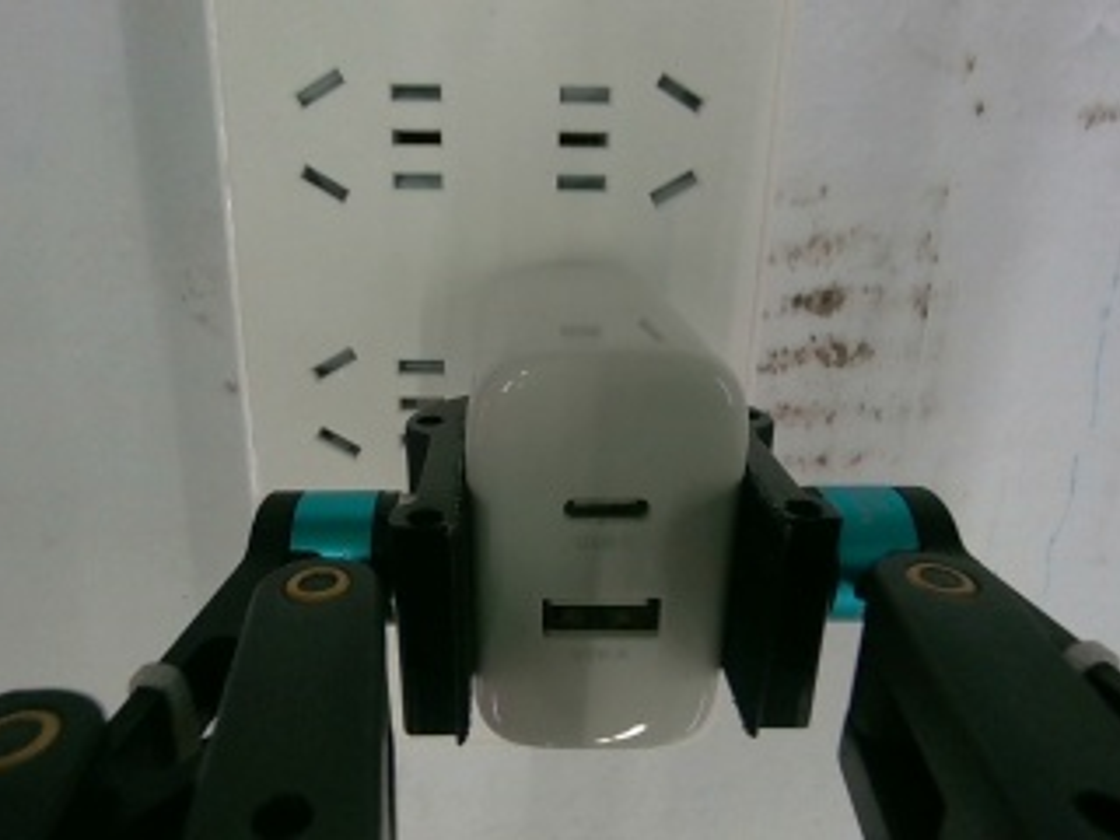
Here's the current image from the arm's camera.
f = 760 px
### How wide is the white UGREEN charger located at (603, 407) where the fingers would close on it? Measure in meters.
0.029 m

